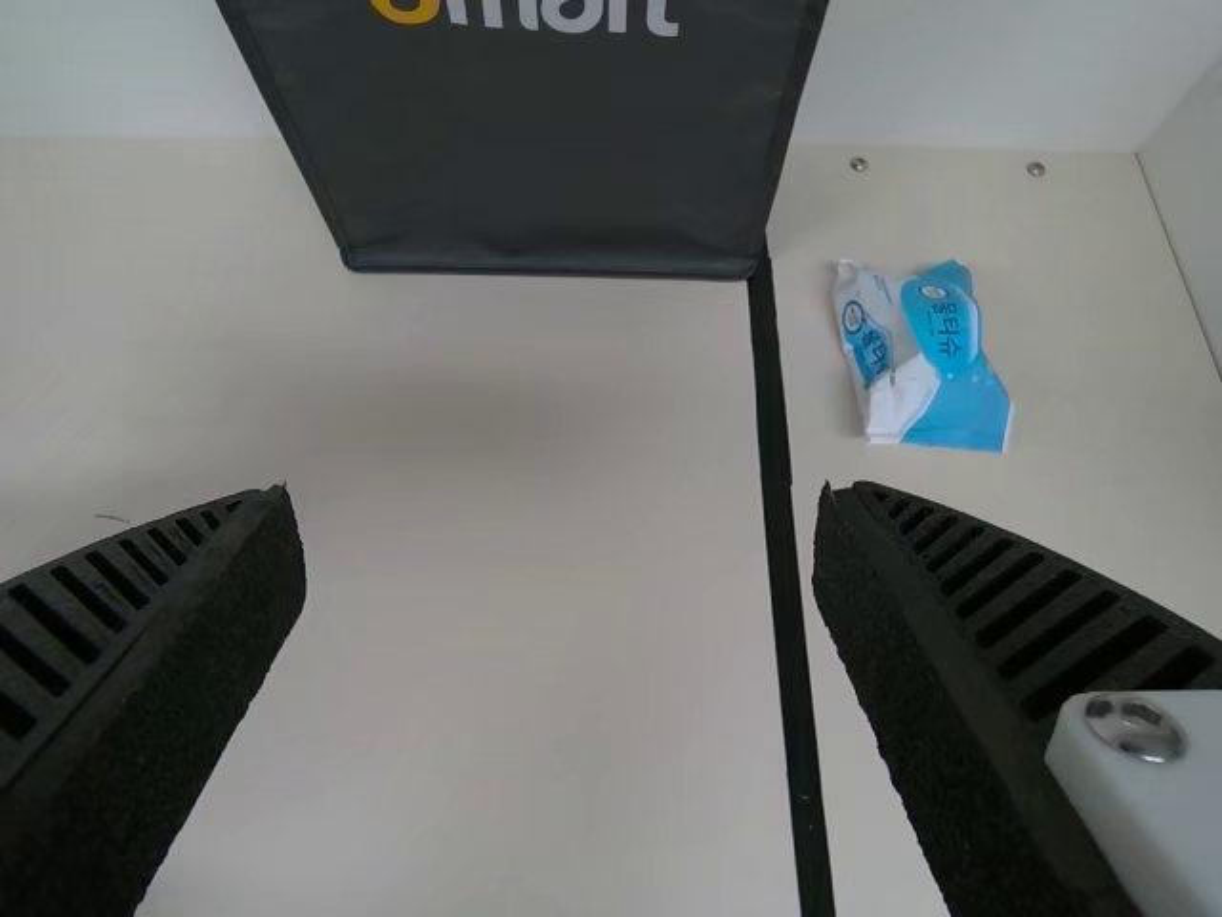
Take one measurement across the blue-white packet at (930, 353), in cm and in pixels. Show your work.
Physical size ≈ 7.8 cm
Opposite edges: (852, 374), (980, 341)
Apparent size = sqrt((980 - 852)^2 + (374 - 341)^2) = 132 px
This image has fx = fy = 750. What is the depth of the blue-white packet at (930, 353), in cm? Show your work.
Depth = focal length * physical size / apparent size = 750 * 7.8 / 132 = 44.3 cm
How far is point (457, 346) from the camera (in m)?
0.514
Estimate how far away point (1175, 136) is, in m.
0.558
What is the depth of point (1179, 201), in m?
0.552
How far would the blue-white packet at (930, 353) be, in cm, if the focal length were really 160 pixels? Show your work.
Depth = focal length * physical size / apparent size = 160 * 7.8 / 132 = 9.5 cm
